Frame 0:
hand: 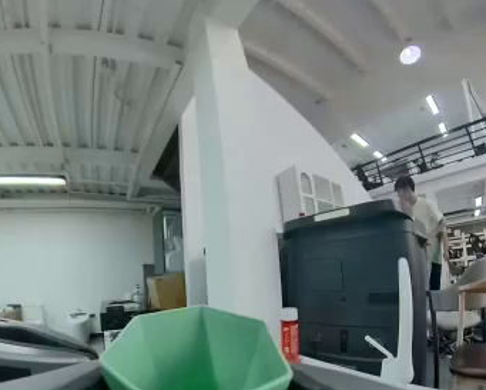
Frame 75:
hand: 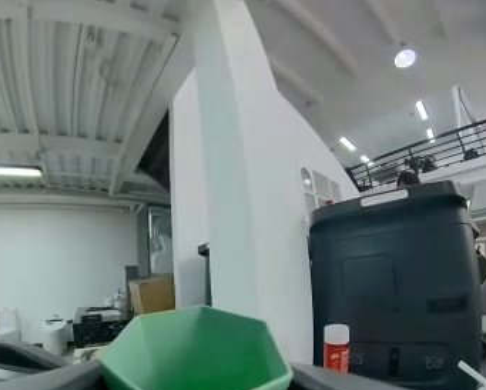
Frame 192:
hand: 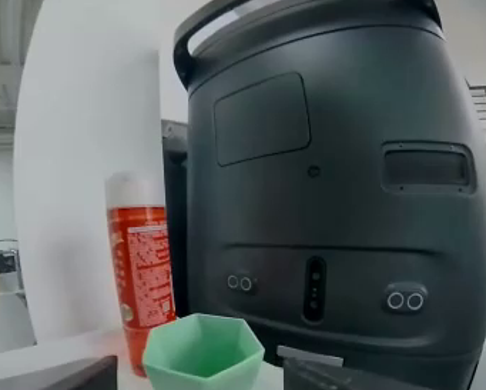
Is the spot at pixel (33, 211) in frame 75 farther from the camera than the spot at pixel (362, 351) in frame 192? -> yep
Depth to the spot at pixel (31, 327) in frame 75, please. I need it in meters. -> ~1.92 meters
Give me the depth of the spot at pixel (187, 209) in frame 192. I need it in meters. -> ~0.42 meters
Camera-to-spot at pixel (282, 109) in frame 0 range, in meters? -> ~3.15 meters
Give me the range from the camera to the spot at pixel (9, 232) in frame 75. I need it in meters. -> ~2.28 meters
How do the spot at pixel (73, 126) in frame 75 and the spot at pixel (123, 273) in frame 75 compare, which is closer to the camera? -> the spot at pixel (73, 126) in frame 75
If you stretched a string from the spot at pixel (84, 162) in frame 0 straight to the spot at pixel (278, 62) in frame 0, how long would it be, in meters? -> ~4.49 meters
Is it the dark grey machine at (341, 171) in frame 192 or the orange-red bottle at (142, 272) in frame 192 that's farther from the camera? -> the dark grey machine
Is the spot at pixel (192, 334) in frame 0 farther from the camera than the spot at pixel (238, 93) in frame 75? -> nope
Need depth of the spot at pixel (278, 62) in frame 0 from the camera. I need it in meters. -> ~4.85 meters
